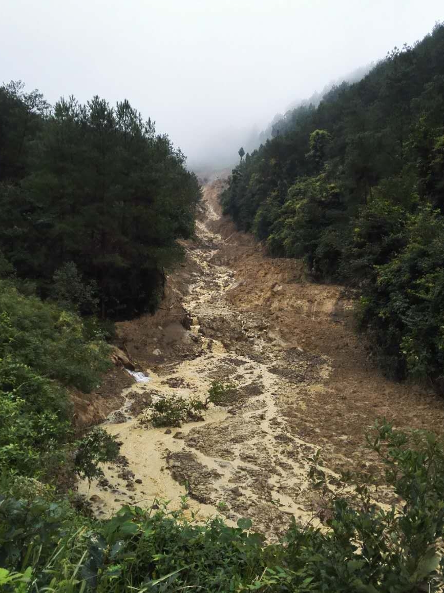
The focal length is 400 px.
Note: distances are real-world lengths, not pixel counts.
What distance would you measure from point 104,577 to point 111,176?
1660 centimetres

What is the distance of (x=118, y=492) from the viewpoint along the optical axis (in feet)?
24.2

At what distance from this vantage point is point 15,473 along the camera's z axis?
470cm

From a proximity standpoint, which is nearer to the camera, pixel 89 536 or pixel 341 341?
pixel 89 536

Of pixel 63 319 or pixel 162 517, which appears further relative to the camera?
pixel 63 319

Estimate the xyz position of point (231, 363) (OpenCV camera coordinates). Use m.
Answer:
(0.40, 2.75, 16.66)

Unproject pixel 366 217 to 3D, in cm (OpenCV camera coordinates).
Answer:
(676, -373, 1844)

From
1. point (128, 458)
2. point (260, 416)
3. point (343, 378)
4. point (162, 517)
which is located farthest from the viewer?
point (343, 378)

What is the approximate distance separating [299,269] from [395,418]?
55.4 feet

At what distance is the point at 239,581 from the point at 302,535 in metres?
0.52

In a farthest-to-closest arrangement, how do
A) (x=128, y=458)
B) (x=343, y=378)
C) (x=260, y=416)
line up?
(x=343, y=378), (x=260, y=416), (x=128, y=458)

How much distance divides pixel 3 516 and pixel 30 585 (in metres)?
0.60

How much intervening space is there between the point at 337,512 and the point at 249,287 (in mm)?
25254

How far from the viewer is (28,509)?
2479 millimetres

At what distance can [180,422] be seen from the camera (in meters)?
11.0

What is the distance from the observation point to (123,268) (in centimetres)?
1846

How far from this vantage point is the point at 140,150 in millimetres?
17908

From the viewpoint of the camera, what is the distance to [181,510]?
4.00 meters

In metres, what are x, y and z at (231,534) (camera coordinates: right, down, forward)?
(0.07, 1.94, 3.33)

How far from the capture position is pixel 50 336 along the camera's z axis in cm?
1055

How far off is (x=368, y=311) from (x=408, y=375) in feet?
10.6

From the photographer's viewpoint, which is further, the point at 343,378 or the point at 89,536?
the point at 343,378

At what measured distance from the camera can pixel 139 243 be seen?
18.6 metres
